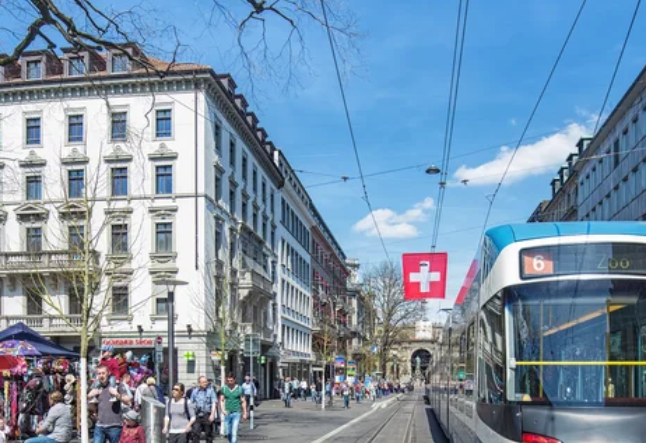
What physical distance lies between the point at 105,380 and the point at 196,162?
29144mm

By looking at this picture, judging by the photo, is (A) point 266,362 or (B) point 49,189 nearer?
(B) point 49,189

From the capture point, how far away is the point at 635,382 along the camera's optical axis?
7.26 meters

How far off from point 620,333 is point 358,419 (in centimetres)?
2443

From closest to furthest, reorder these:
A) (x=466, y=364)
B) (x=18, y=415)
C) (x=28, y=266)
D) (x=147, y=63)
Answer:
1. (x=466, y=364)
2. (x=147, y=63)
3. (x=18, y=415)
4. (x=28, y=266)

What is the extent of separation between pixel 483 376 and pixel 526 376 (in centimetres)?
139

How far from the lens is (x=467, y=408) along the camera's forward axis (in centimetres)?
1068

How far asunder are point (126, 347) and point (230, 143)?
522 inches

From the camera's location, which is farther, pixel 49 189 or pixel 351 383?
pixel 351 383

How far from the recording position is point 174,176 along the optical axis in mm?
41446

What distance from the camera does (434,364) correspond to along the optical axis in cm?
2674

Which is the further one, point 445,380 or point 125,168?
point 125,168

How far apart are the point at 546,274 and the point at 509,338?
30.0 inches

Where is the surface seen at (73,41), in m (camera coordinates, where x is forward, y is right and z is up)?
(12.52, -3.96, 2.86)

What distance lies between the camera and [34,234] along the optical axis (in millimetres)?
42191

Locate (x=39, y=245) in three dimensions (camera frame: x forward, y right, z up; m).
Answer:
(41.65, -15.05, -1.28)

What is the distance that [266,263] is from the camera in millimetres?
54946

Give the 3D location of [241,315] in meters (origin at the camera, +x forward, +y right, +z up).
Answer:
(46.04, -4.88, -5.61)

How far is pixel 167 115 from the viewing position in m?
42.1

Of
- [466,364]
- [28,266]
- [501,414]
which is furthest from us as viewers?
[28,266]

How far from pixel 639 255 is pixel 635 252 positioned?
0.05 meters

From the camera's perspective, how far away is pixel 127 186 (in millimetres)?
42375

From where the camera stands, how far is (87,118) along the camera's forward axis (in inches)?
1674
